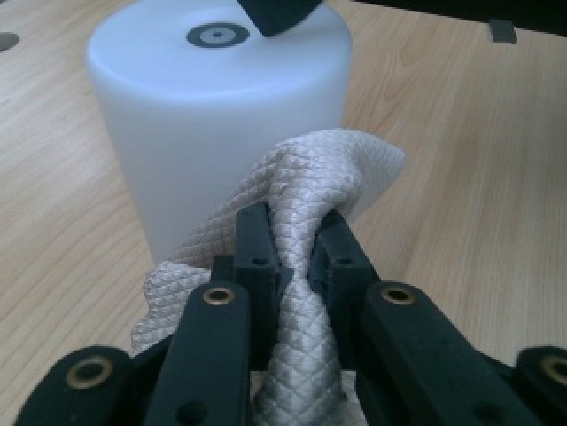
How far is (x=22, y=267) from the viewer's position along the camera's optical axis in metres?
0.19

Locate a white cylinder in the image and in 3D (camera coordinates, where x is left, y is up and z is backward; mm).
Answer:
(217, 114), at (18, 26, -99)

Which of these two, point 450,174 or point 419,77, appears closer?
point 450,174

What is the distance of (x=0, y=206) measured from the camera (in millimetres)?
219

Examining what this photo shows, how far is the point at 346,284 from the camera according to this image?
0.261ft

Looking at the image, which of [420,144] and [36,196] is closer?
[36,196]

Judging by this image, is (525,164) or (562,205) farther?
(525,164)

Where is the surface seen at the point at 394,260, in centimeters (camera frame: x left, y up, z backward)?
(-5.8, -2.5, -21.0)

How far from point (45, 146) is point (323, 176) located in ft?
0.80

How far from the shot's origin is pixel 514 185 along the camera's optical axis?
0.831 ft

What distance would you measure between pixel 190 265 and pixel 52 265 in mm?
117

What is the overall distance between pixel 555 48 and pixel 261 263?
1.384 ft

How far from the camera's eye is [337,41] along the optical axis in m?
0.12

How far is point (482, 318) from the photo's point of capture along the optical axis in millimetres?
191

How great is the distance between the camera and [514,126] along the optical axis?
0.29m

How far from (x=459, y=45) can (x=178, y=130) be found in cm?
36.3

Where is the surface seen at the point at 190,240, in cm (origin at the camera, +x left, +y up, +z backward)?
(3.0, -0.9, -12.0)

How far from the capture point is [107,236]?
0.684 feet

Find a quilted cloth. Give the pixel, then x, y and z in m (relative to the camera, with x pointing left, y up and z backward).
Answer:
(314, 181), at (-0.007, 0.008, -0.096)
